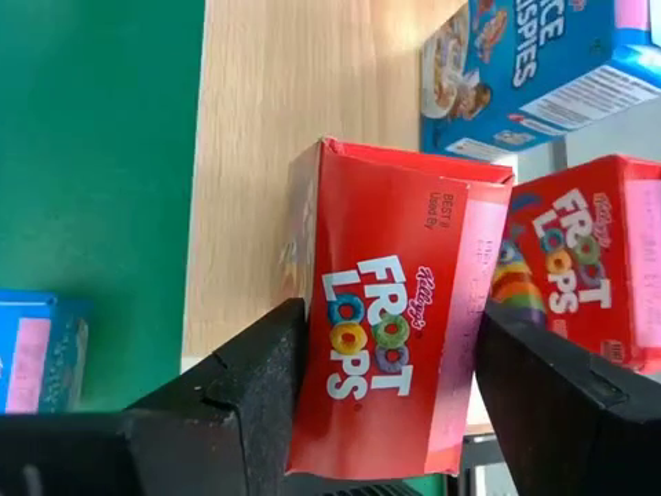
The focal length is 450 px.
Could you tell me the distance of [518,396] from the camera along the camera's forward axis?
3.14 inches

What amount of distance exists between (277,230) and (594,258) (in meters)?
0.14

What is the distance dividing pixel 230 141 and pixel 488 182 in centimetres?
15.8

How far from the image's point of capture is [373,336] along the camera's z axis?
0.09 meters

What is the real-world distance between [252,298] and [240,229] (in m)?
0.03

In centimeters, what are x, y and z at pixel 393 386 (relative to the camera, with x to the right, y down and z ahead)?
(1.3, 2.8, 9.0)

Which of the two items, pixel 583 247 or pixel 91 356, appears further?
pixel 91 356

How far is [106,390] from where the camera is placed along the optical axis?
1.043 ft

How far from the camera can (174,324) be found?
1.110 feet

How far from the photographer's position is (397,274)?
0.287 feet

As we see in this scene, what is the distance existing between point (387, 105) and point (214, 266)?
131mm

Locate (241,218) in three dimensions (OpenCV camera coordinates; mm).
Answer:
(-42, -14, 218)

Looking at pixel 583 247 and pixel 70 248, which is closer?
pixel 583 247

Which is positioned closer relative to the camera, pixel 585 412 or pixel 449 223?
pixel 585 412

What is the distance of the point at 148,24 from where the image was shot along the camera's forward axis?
1.164ft

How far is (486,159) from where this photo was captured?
0.24m

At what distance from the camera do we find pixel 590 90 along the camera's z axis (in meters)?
0.17
